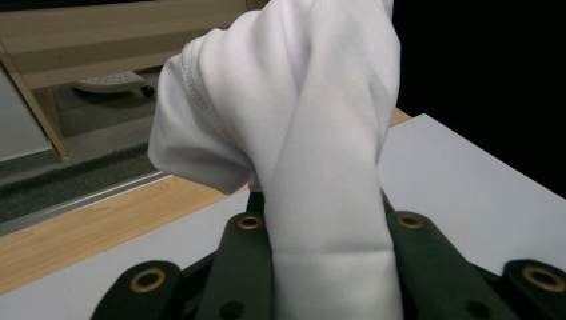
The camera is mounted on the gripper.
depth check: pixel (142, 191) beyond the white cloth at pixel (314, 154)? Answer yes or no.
Yes.

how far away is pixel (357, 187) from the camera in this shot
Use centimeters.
6.9 centimeters.

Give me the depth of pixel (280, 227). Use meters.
0.069 meters.

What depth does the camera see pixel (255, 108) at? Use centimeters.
8.0 centimeters.

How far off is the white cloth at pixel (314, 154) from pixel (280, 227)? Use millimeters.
19 millimeters.

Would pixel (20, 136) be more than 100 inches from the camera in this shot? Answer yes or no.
No.

